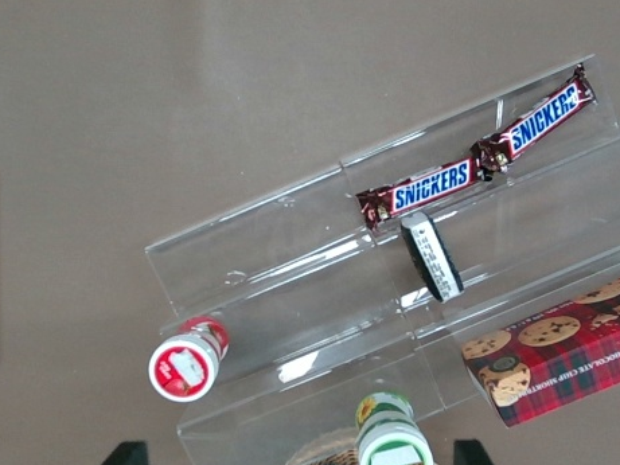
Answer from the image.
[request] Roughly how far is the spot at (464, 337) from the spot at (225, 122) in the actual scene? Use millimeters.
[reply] 326
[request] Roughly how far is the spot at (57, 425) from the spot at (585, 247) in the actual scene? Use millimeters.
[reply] 618
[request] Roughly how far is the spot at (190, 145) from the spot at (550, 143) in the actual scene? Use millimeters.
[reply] 380
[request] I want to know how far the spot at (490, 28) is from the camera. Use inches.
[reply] 21.8
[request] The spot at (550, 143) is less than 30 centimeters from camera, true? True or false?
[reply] false
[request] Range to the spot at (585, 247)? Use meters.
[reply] 0.563
